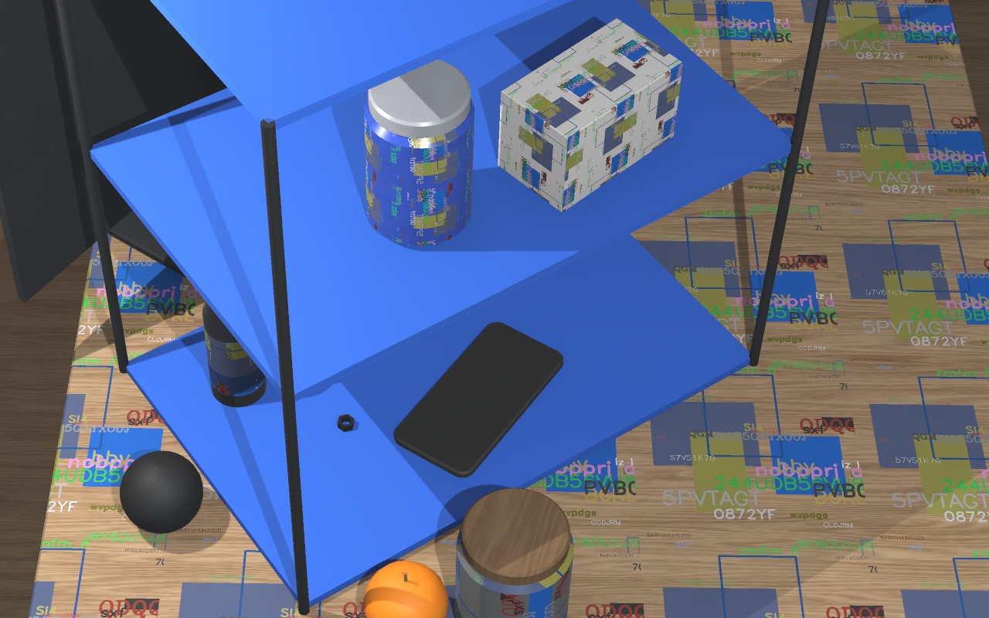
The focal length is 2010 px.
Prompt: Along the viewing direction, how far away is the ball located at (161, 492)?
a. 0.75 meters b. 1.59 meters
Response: b

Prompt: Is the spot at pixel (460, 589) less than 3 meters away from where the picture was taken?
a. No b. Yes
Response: b

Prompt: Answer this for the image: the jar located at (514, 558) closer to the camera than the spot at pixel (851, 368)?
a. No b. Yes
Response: b

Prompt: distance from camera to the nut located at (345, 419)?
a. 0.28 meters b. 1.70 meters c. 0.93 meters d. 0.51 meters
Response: b

